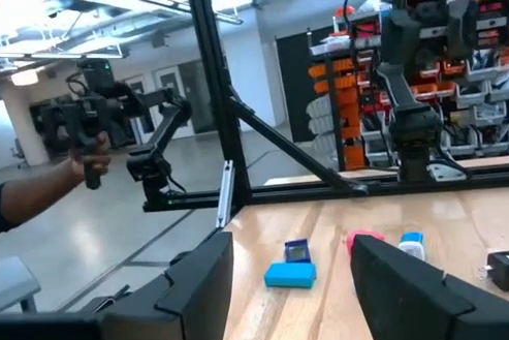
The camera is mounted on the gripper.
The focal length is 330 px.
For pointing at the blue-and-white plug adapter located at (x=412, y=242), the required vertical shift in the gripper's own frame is down.
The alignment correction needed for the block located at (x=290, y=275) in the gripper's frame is 3.0 centimetres right and 19.7 centimetres down.
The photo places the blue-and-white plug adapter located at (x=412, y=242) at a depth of 41.5 centimetres.
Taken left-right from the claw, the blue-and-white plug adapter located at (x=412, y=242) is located 18.2 centimetres right.
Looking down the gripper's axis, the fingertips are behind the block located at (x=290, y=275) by 26.0 centimetres.
